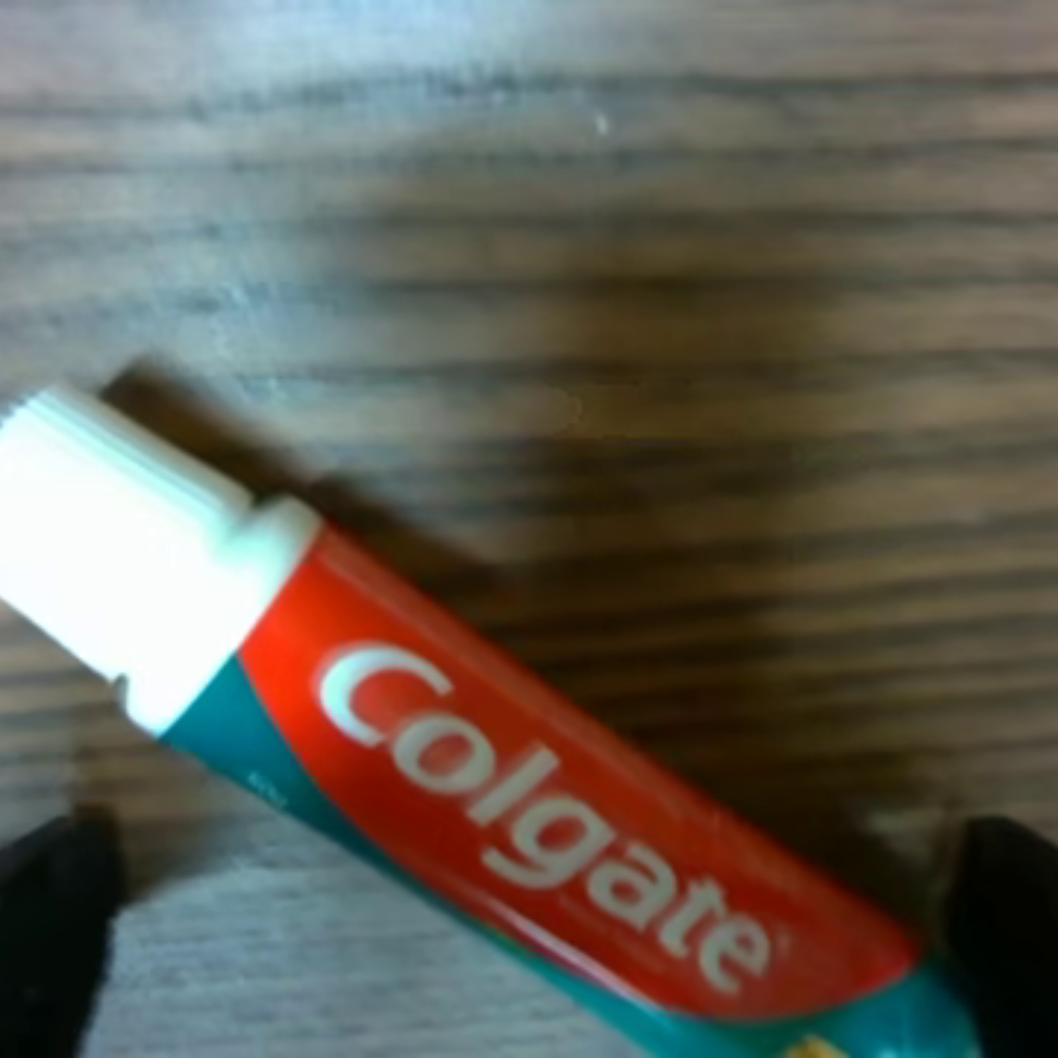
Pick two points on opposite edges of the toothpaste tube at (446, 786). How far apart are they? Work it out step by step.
Real span ≈ 1.9 cm
Edges: (387, 871), (526, 674)
Span in the image = √((526 − 387)² + (871 − 674)²) = 241 px
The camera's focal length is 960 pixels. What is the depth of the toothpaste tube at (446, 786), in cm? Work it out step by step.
Depth = focal length × real span ÷ span in the image = 960 × 1.9 ÷ 241 = 7.6 cm
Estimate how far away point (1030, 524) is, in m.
0.09
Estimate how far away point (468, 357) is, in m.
0.08
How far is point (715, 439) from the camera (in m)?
0.09
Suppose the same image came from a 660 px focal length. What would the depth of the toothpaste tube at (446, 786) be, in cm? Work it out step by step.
Depth = focal length × real span ÷ span in the image = 660 × 1.9 ÷ 241 = 5.2 cm
